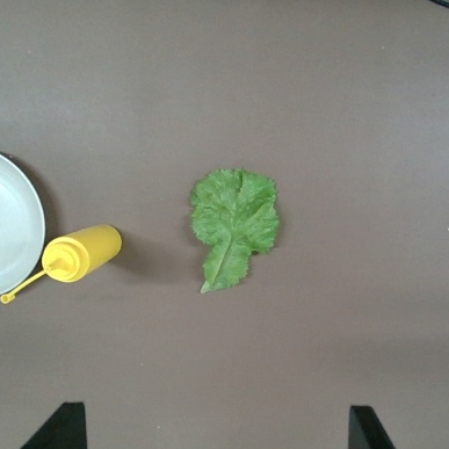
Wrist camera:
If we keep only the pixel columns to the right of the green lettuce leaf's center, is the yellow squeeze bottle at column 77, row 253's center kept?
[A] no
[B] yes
[A]
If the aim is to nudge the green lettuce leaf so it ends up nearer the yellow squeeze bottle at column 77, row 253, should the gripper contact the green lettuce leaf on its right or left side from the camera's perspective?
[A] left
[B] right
[B]
